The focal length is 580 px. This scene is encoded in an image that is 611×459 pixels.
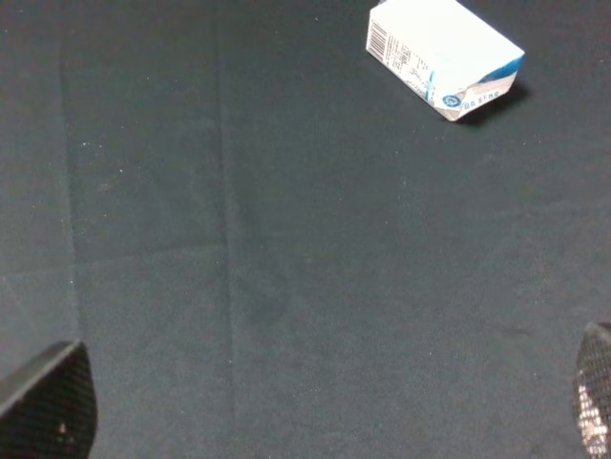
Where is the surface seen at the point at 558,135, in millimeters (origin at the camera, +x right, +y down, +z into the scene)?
(197, -71, 456)

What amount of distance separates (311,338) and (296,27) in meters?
0.295

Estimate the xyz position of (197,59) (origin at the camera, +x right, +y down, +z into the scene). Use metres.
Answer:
(-0.093, -0.143, 0.503)

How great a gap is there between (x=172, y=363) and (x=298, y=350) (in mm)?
78

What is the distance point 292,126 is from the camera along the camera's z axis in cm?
46.2

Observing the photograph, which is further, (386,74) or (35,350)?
(386,74)

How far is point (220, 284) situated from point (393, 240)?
4.87 inches

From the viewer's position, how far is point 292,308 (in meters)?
0.379

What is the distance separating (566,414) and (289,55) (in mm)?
346

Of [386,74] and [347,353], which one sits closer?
[347,353]

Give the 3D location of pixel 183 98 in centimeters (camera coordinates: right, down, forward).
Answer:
(-9.9, -10.5, 47.9)

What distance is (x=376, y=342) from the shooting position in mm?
367

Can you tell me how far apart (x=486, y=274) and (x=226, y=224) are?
18.2 cm

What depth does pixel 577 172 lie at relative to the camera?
43.6 cm

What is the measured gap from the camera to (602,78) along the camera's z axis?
0.488 m

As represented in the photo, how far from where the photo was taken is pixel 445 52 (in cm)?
44.6

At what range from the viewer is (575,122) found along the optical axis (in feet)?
1.518

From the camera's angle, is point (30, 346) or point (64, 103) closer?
point (30, 346)

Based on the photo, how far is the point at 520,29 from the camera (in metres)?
0.522

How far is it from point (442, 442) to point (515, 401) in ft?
0.168

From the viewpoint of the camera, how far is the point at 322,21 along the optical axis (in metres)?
0.528
